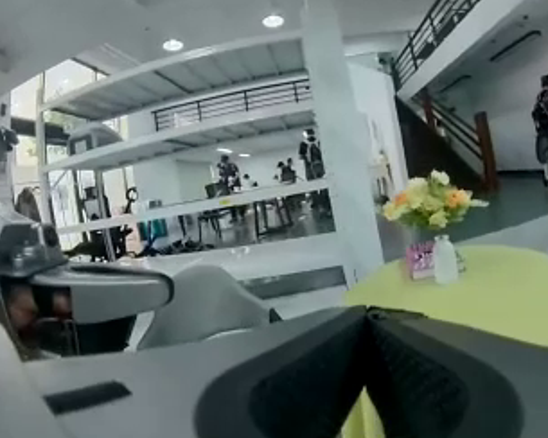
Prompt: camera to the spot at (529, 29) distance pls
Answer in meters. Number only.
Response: 2.27

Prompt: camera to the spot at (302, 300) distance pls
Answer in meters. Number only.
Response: 2.09

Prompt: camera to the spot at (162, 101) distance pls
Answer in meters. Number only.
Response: 2.16

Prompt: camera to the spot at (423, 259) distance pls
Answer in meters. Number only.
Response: 0.77

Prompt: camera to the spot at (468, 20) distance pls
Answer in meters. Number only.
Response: 2.64

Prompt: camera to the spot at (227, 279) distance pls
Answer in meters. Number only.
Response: 1.15

